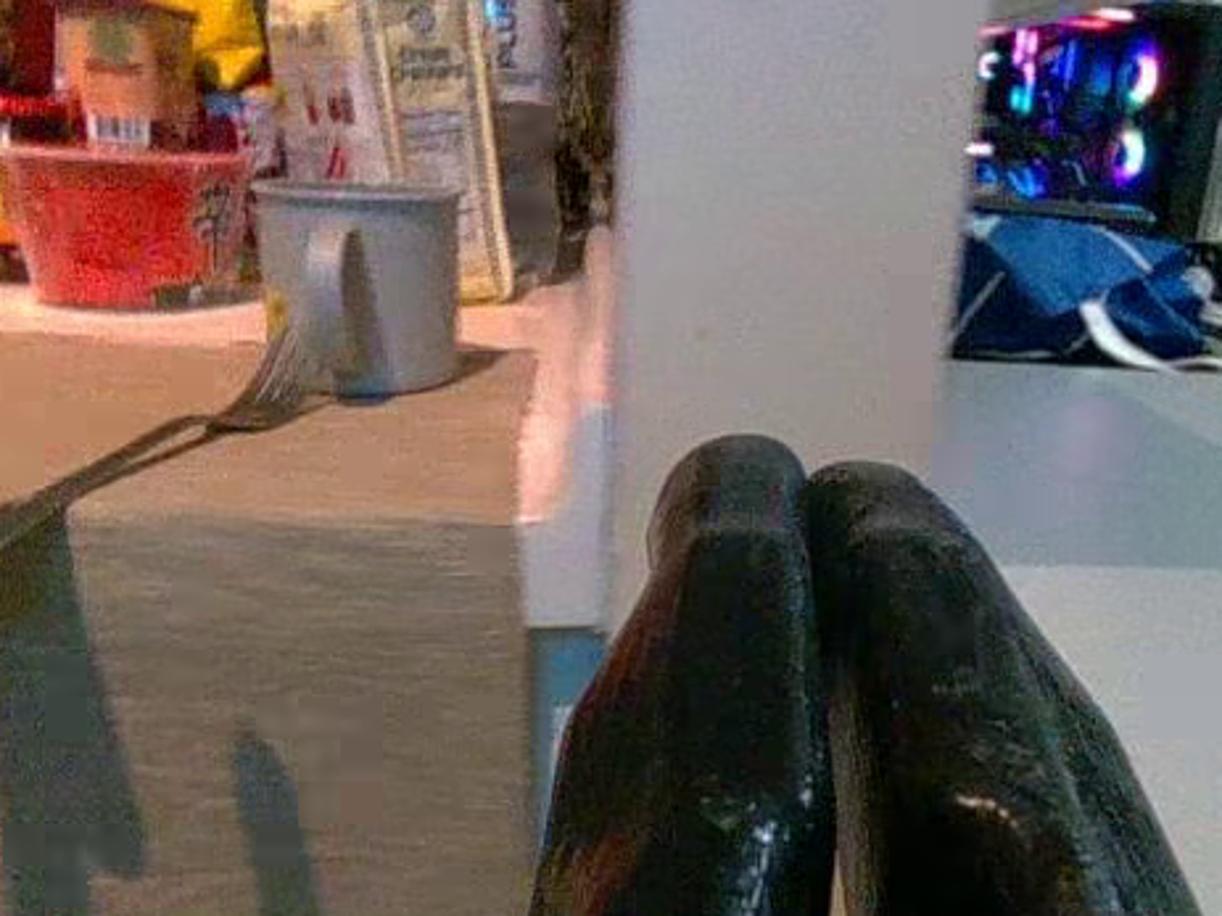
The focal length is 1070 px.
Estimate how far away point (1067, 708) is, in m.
0.07
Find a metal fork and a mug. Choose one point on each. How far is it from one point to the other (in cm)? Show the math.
Metal fork: at (273, 397), depth ≈ 39.6 cm
Mug: at (360, 257), depth ≈ 39.8 cm
Gap in the image plane ≈ 6.1 cm
Depth gap = 39.8 − 39.6 = 0.2 cm
Distance = √(gap in the image plane² + depth gap²) = √(6.1² + 0.2²) = 6.1 cm
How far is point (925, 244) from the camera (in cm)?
28.8
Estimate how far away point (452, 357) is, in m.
0.45
